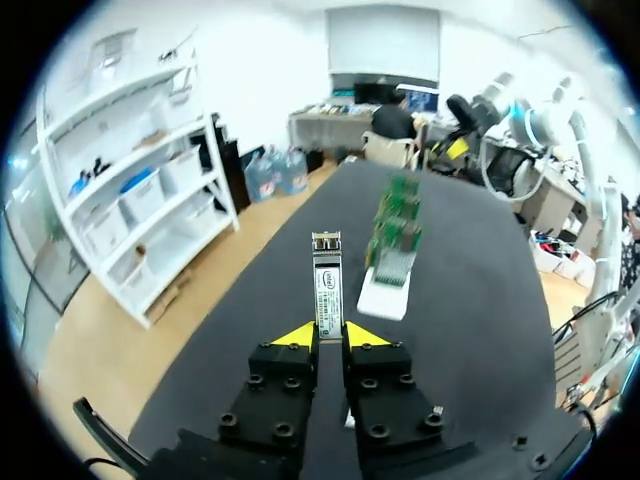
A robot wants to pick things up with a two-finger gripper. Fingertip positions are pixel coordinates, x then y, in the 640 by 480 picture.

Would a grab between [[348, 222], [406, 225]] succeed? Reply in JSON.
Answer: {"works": false, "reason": "misses"}

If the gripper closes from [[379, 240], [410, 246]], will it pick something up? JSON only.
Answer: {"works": false, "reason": "too_narrow"}

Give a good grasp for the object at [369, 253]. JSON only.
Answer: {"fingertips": [[363, 240], [425, 244]]}

